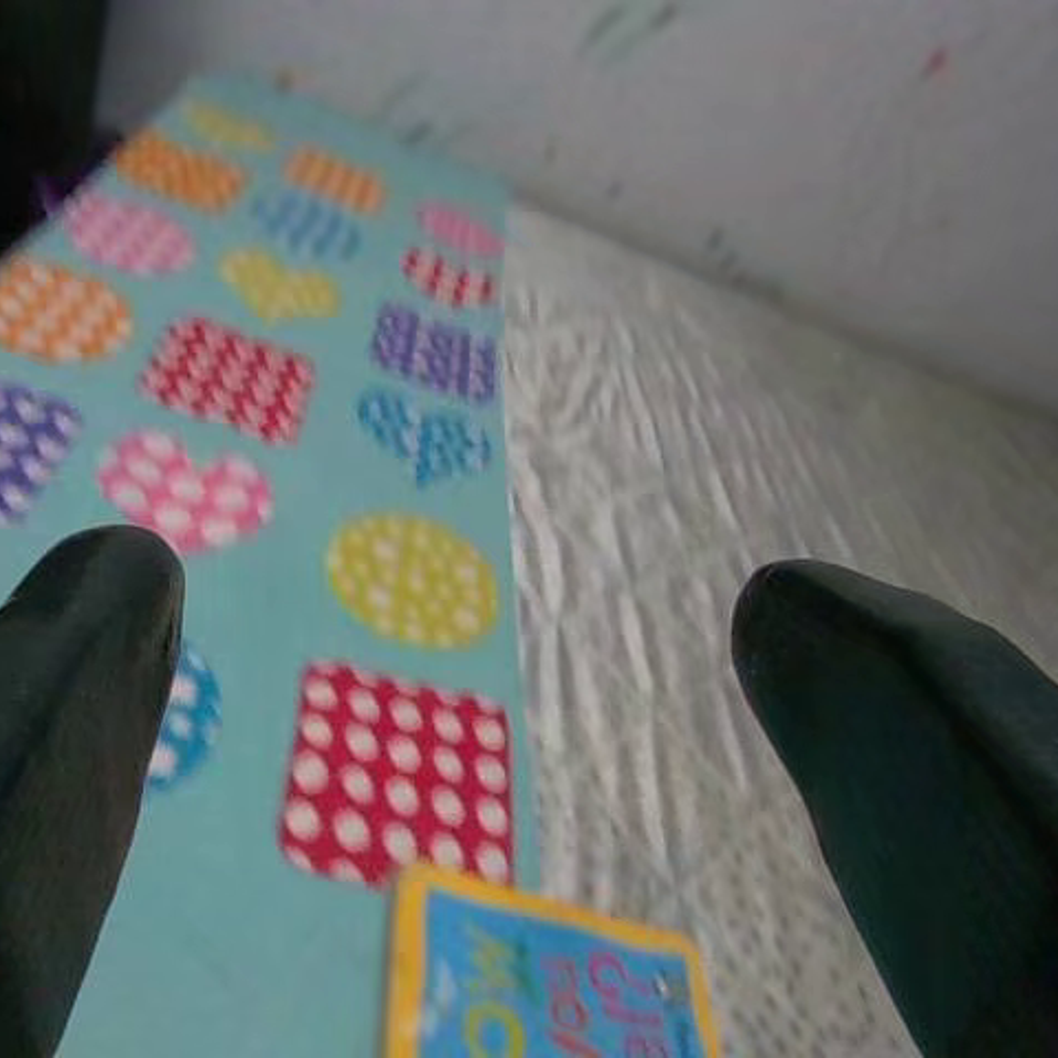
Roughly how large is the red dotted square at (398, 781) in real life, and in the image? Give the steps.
Physical span: about 13.4 cm
Endpoints: (290, 764), (509, 800)
Span in the image = sqrt((509 - 290)^2 + (800 - 764)^2) = 222 px
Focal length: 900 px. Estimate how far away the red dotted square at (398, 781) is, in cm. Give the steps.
Depth = focal length * physical span / span in the image = 900 * 13.4 / 222 = 54.3 cm
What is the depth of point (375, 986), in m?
0.42
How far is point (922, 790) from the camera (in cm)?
7.1
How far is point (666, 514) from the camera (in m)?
0.85
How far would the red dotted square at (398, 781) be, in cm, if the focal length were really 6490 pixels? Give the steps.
Depth = focal length * physical span / span in the image = 6490 * 13.4 / 222 = 391.7 cm
